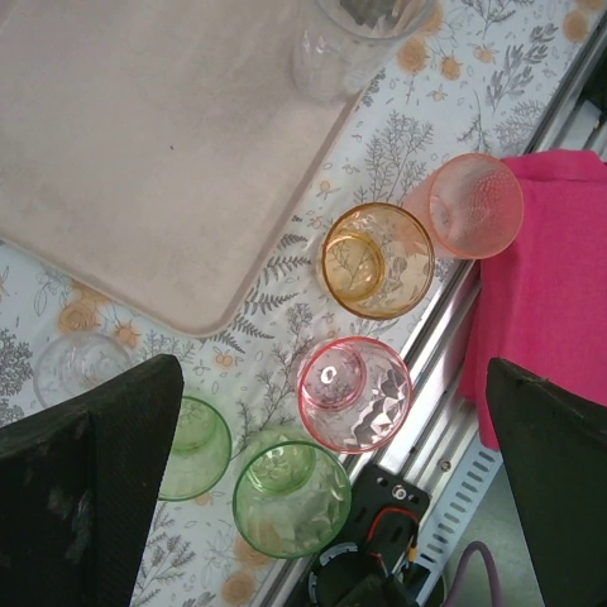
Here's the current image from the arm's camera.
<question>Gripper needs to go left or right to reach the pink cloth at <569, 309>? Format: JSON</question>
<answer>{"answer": "right"}</answer>
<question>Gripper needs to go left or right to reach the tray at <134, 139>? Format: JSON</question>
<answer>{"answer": "left"}</answer>
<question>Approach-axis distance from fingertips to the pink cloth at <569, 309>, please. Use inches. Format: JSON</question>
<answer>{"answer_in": 8}</answer>
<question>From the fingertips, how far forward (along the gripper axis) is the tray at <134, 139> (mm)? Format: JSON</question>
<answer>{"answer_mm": 274}</answer>
